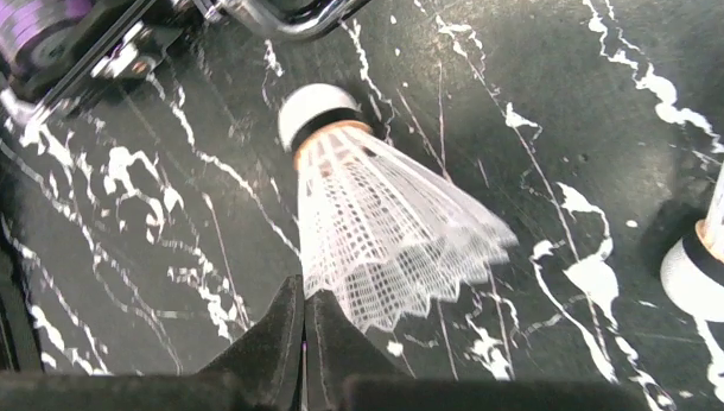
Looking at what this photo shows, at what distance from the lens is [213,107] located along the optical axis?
205mm

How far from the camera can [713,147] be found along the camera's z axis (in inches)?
6.47

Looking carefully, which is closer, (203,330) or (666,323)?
(666,323)

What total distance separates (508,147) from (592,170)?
0.090 ft

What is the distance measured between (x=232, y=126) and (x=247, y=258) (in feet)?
0.189

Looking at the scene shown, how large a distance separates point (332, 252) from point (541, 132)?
83mm

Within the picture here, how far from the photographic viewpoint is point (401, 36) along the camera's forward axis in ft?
0.587

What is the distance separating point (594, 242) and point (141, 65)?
0.167 metres

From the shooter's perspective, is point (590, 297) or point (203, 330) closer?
point (590, 297)

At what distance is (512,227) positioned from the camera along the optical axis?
187 millimetres

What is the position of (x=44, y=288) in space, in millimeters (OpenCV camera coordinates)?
(-175, 45, 264)

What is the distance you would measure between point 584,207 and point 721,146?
1.60 inches

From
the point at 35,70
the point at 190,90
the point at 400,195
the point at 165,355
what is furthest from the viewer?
the point at 165,355

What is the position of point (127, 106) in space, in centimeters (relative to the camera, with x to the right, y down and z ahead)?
(-10.3, -4.3, 21.6)

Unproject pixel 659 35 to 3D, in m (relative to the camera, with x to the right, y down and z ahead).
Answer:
(0.086, -0.050, 0.160)

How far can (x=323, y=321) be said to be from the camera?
0.351ft

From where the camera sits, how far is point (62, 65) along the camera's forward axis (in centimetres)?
17.4

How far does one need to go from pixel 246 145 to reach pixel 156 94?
46mm

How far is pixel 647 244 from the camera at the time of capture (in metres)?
0.177

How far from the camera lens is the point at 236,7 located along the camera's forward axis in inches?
6.31

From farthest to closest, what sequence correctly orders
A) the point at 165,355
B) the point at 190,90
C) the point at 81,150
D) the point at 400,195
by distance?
1. the point at 165,355
2. the point at 81,150
3. the point at 190,90
4. the point at 400,195

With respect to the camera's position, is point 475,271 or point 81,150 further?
point 81,150

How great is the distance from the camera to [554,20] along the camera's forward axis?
16.6 cm
